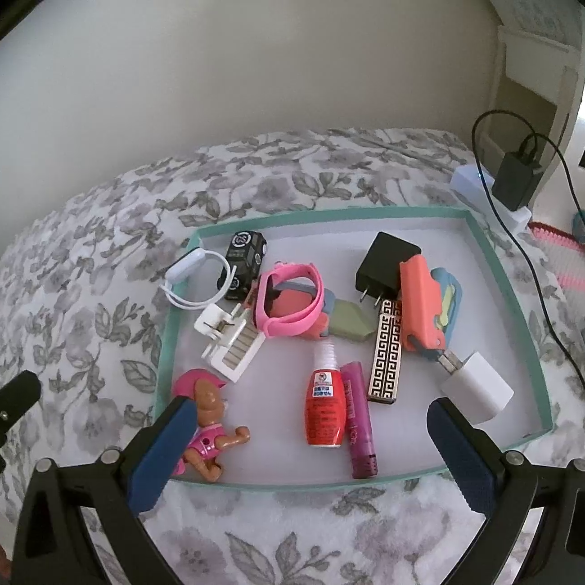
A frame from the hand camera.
Operator: Is the breadth of the red bottle at pixel 324,407 smaller than 0.05 m?
Robot: Yes.
Operator: Is the red bottle at pixel 324,407 nearer to the camera than the teal-rimmed tray at pixel 503,281, or the other way round?
Robot: red bottle
Operator: Guess how far the purple tube at pixel 361,425 is from the lens. (in meters) Just the number.
Robot: 0.169
